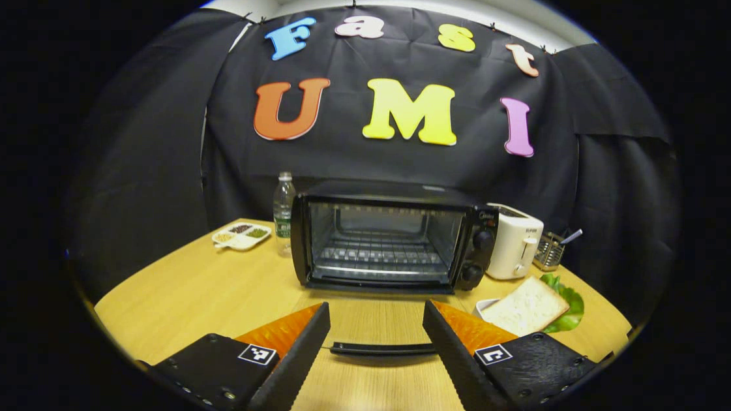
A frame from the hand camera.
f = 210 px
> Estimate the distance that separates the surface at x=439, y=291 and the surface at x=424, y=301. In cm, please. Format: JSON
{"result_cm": 3.5}
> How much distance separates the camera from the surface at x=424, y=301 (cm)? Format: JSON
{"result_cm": 33.0}
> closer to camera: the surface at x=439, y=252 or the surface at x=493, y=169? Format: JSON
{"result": "surface at x=439, y=252"}
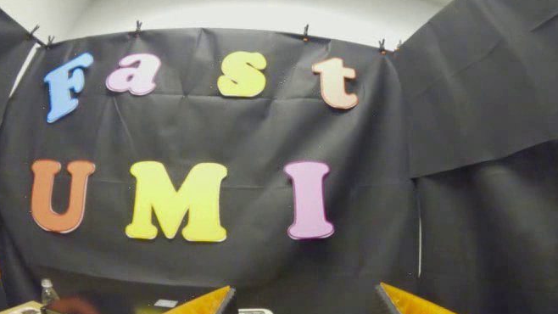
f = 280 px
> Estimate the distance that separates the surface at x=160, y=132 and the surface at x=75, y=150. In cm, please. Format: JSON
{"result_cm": 37.1}
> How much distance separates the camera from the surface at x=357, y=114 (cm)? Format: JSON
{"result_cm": 109.3}
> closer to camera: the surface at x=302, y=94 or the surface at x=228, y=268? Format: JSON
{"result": "surface at x=228, y=268"}
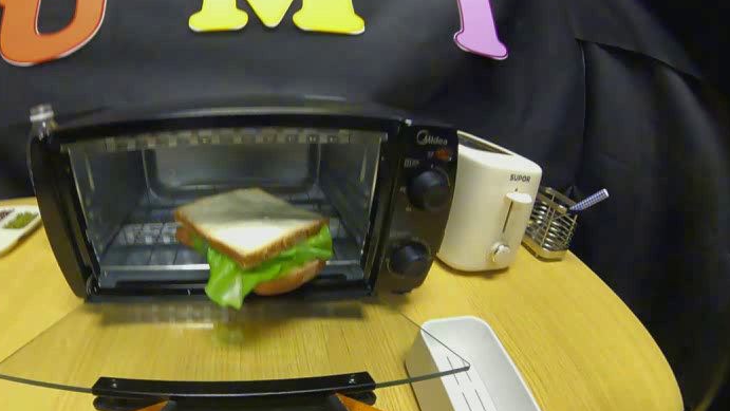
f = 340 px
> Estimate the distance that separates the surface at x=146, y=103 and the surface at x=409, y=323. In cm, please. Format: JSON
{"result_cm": 62.5}
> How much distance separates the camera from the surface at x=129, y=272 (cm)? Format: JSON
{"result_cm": 24.6}
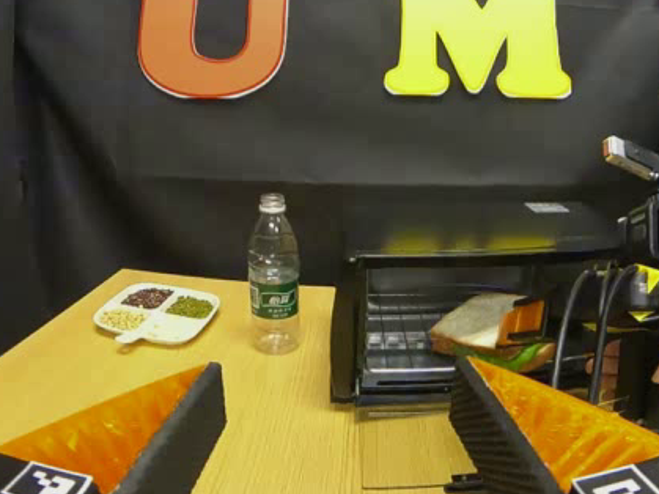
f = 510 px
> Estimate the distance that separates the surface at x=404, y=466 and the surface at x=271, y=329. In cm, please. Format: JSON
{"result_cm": 26.4}
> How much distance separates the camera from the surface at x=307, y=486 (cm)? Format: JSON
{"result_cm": 39.5}
